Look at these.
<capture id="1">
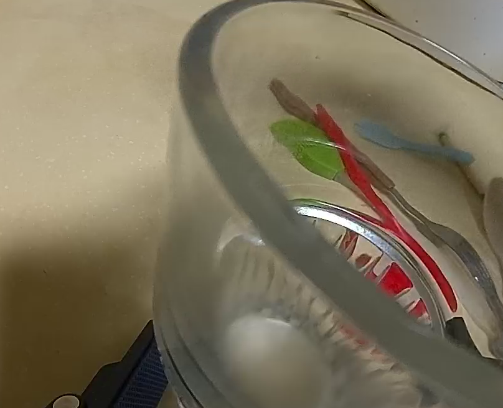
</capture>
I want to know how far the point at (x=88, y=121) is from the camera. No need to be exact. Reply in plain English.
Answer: The point at (x=88, y=121) has a depth from the camera of 186 mm.
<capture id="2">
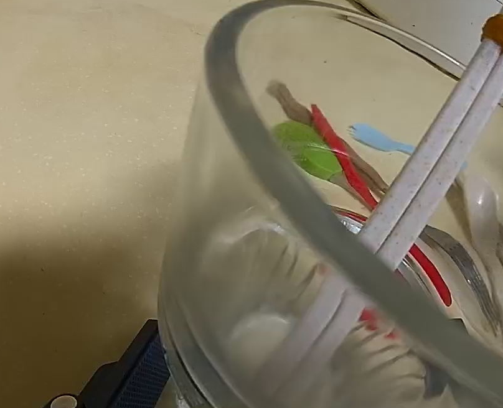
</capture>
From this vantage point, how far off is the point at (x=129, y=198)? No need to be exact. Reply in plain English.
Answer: The camera sees the point at (x=129, y=198) at a depth of 160 mm.
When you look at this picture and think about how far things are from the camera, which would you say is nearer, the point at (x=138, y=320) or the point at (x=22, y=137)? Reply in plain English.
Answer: Of the point at (x=138, y=320) and the point at (x=22, y=137), the camera is closer to the point at (x=138, y=320).
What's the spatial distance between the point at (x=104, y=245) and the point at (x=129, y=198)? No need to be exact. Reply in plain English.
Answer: The point at (x=104, y=245) and the point at (x=129, y=198) are 26 mm apart.
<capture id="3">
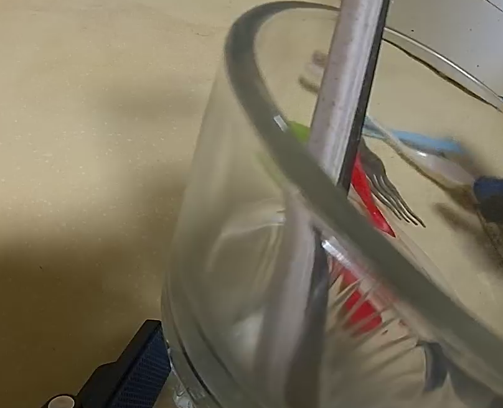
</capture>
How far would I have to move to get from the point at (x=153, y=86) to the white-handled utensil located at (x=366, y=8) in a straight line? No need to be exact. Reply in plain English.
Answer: The 3D distance between the point at (x=153, y=86) and the white-handled utensil located at (x=366, y=8) comes to 182 mm.
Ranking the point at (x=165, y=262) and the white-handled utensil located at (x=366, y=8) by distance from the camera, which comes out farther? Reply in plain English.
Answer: Between the white-handled utensil located at (x=366, y=8) and the point at (x=165, y=262), the one that lies farther from the camera is the point at (x=165, y=262).
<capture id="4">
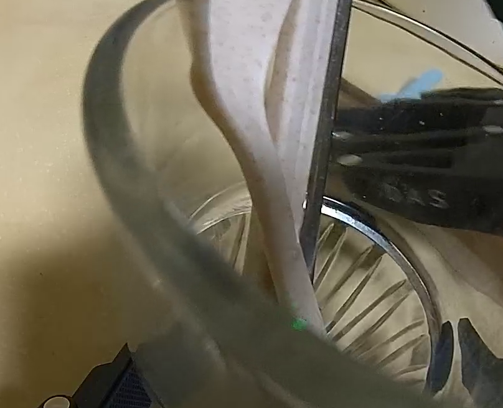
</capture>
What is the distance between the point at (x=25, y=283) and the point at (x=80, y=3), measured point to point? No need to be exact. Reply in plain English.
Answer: As the crow flies, the point at (x=25, y=283) to the point at (x=80, y=3) is 275 mm.
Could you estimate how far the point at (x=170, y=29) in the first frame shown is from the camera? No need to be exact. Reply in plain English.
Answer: The point at (x=170, y=29) in the first frame shown appears at a camera distance of 278 mm.
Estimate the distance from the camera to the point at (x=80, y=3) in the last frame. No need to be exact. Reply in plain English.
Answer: The z-distance from the camera to the point at (x=80, y=3) in the last frame is 289 mm.
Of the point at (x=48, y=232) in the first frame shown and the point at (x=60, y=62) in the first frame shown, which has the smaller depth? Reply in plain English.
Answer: Of the point at (x=48, y=232) in the first frame shown and the point at (x=60, y=62) in the first frame shown, nearest the camera position is the point at (x=48, y=232) in the first frame shown.
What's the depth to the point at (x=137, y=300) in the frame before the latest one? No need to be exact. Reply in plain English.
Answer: The picture puts the point at (x=137, y=300) in the frame before the latest one at a depth of 131 mm.
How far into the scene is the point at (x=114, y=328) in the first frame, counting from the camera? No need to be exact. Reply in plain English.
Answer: From the lens, the point at (x=114, y=328) in the first frame is about 122 mm away.
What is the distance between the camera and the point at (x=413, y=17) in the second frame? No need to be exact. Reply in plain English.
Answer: Looking through the camera, the point at (x=413, y=17) in the second frame is about 437 mm away.
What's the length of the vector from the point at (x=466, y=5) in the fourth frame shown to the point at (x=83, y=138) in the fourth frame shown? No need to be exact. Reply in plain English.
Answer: The distance separating the point at (x=466, y=5) in the fourth frame shown and the point at (x=83, y=138) in the fourth frame shown is roughly 441 mm.
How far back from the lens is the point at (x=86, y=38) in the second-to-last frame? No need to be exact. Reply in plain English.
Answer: The depth of the point at (x=86, y=38) in the second-to-last frame is 232 mm.
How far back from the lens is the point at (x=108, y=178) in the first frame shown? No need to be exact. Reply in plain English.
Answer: The range from the camera to the point at (x=108, y=178) in the first frame shown is 165 mm.
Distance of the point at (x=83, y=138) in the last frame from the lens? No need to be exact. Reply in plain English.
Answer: Along the camera's viewing axis, the point at (x=83, y=138) in the last frame is 180 mm out.
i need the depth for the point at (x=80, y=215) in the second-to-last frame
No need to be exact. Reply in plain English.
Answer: The point at (x=80, y=215) in the second-to-last frame sits 145 mm from the camera.
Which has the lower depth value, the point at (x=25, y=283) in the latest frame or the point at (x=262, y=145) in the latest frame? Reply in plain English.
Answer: Measured from the camera, the closer of the point at (x=25, y=283) in the latest frame and the point at (x=262, y=145) in the latest frame is the point at (x=262, y=145) in the latest frame.
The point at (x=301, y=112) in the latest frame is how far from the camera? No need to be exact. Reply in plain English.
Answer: In camera coordinates, the point at (x=301, y=112) in the latest frame has a depth of 67 mm.
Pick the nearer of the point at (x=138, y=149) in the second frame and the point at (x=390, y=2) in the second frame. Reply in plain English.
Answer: Measured from the camera, the closer of the point at (x=138, y=149) in the second frame and the point at (x=390, y=2) in the second frame is the point at (x=138, y=149) in the second frame.
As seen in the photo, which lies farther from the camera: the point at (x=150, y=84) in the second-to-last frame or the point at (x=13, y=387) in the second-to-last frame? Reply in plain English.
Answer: Of the point at (x=150, y=84) in the second-to-last frame and the point at (x=13, y=387) in the second-to-last frame, the one sitting further away is the point at (x=150, y=84) in the second-to-last frame.
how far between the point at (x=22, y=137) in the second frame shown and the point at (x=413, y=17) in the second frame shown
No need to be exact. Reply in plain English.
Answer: The actual distance between the point at (x=22, y=137) in the second frame shown and the point at (x=413, y=17) in the second frame shown is close to 477 mm.
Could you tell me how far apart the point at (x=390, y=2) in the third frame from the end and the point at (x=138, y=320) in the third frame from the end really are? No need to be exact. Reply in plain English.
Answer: Between the point at (x=390, y=2) in the third frame from the end and the point at (x=138, y=320) in the third frame from the end, the distance is 521 mm.
